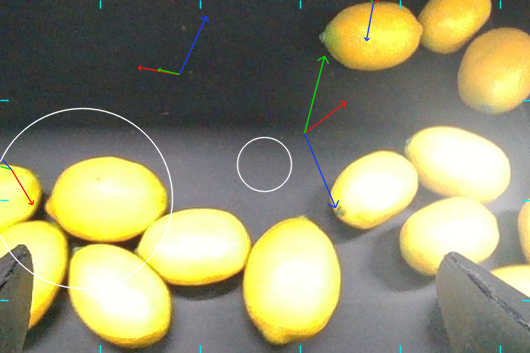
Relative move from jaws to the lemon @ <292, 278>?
58 millimetres to the right / 169 millimetres down / 171 millimetres forward

